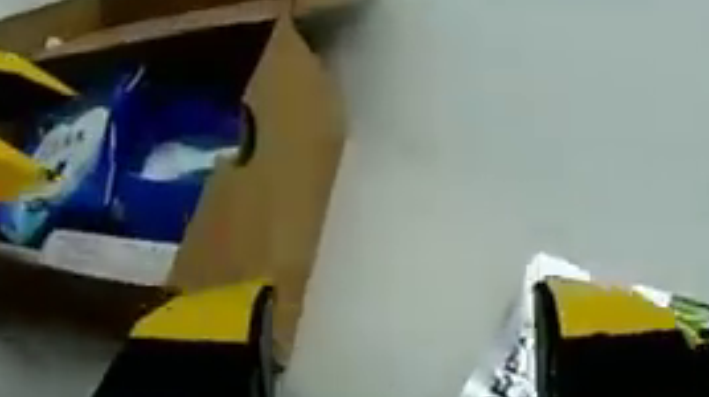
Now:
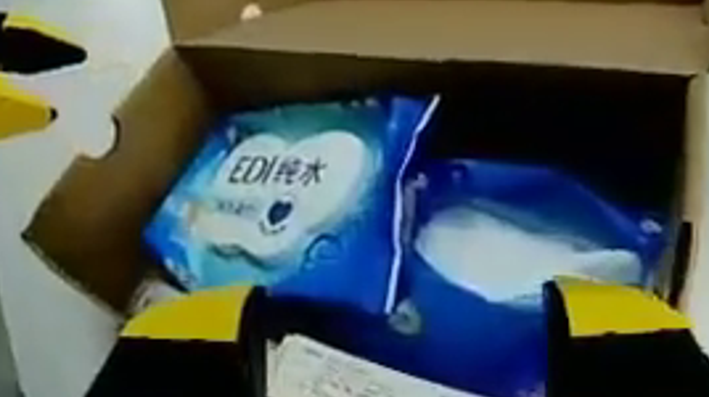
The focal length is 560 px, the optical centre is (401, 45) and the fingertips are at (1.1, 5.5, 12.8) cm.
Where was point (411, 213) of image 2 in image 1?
[122, 142]
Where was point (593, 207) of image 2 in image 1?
[229, 121]
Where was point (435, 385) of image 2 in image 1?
[123, 239]
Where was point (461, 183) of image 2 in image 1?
[159, 122]
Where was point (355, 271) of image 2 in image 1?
[92, 185]
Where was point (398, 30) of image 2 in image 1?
[139, 34]
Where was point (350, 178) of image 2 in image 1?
[100, 134]
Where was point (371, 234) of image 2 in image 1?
[102, 161]
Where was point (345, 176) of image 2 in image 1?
[97, 133]
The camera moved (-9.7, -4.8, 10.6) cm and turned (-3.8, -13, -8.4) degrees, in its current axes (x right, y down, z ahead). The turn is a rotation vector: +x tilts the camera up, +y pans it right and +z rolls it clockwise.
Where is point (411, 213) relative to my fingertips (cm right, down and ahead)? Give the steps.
Match in image 1: (122, 142)
Lens distortion: too large to triangulate
Depth ≈ 21.3 cm
Right of the camera ≈ 0.4 cm
Down from the camera ≈ 6.6 cm
From the fingertips = (right, down, depth) − fingertips = (0.4, 6.6, 21.3) − (1.1, 5.5, 12.8) = (-0.7, 1.1, 8.5) cm
Is that point where the fingertips would close? no
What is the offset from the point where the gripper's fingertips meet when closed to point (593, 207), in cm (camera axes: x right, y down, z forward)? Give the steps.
Match in image 1: (229, 121)
Lens distortion: too large to triangulate
Depth ≈ 18.7 cm
Right of the camera ≈ 6.9 cm
Down from the camera ≈ 5.8 cm
From the fingertips = (right, down, depth) − fingertips = (6.9, 5.8, 18.7) − (1.1, 5.5, 12.8) = (5.8, 0.3, 5.9) cm
Is that point where the fingertips would close? no
